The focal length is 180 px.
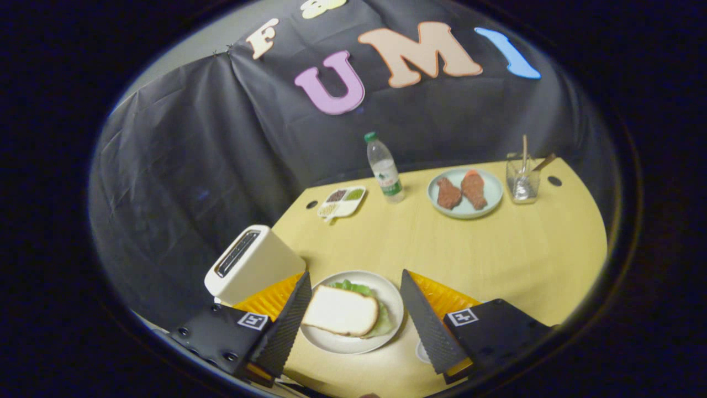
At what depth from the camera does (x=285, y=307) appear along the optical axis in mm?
85

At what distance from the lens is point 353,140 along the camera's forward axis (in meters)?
0.70

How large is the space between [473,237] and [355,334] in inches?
12.25

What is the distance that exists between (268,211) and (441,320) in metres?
0.98

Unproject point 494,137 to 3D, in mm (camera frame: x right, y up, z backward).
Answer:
(462, 268, -443)

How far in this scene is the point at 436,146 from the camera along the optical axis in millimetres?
581

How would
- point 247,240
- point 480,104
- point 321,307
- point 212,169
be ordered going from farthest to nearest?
point 212,169 > point 480,104 > point 247,240 > point 321,307

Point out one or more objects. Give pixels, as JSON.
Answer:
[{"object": "plate", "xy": [353, 342]}]

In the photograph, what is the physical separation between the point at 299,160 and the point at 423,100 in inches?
26.32

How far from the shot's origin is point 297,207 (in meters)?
0.74

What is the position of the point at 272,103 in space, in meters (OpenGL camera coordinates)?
(-0.403, 0.551, -0.649)

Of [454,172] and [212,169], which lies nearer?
[454,172]

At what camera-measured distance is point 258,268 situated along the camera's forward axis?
0.985ft

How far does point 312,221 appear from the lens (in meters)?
0.60

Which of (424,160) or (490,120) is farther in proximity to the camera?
(424,160)

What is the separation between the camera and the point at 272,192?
893mm

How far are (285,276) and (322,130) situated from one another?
0.65 meters

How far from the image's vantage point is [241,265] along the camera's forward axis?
0.876 ft
